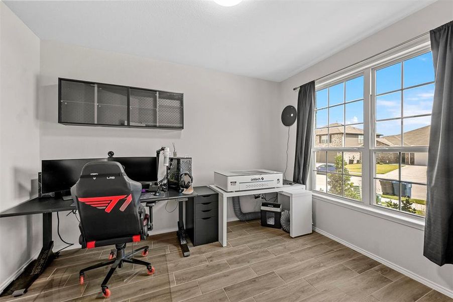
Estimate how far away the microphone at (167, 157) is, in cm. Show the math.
Opposite edges: (166, 147), (166, 166)
Physical size across the view ~ 25.7 cm
Size in pixels = 166 - 147 = 19 px
Focal length ~ 190 px
Distance = focal length * physical size / size in pixels = 190 * 25.7 / 19 = 257.0 cm
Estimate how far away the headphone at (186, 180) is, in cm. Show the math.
Opposite edges: (186, 171), (186, 188)
Physical size across the view ~ 23.1 cm
Size in pixels = 188 - 171 = 17 px
Distance = focal length * physical size / size in pixels = 190 * 23.1 / 17 = 258.2 cm
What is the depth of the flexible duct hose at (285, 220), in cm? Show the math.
Opposite edges: (285, 209), (285, 232)
Physical size across the view ~ 34.7 cm
Size in pixels = 232 - 209 = 23 px
Distance = focal length * physical size / size in pixels = 190 * 34.7 / 23 = 286.7 cm
